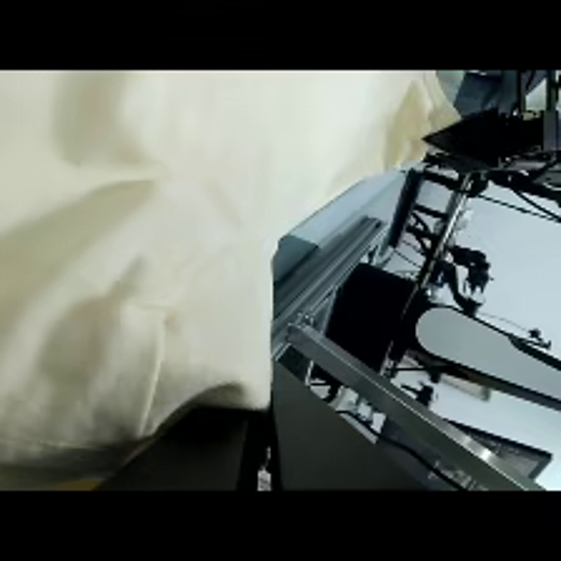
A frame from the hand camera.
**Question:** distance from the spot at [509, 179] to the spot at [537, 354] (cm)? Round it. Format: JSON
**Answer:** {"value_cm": 205}

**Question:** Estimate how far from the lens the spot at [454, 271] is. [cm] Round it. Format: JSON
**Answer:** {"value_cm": 269}

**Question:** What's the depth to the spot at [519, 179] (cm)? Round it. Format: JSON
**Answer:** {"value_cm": 241}

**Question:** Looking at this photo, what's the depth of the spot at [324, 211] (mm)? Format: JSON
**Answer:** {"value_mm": 531}

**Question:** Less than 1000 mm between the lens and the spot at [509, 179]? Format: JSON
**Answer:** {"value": false}

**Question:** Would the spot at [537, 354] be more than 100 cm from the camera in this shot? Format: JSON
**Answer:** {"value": false}

